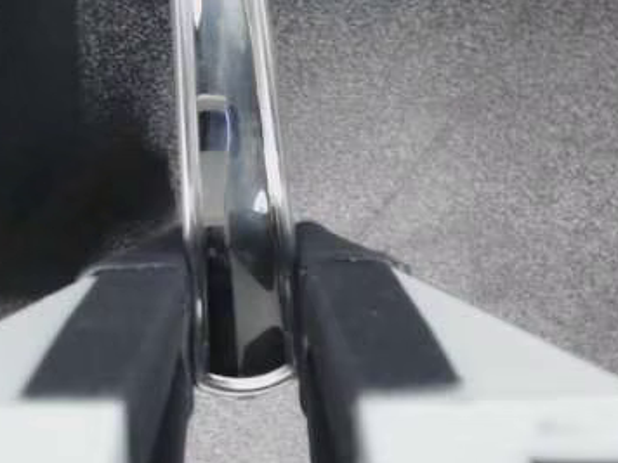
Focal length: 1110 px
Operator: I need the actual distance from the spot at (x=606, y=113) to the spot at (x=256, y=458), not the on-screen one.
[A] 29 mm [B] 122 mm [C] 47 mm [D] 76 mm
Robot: D
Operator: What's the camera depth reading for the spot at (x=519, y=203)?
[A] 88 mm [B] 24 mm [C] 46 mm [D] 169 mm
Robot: D
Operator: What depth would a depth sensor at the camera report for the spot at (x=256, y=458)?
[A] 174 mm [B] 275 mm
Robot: A
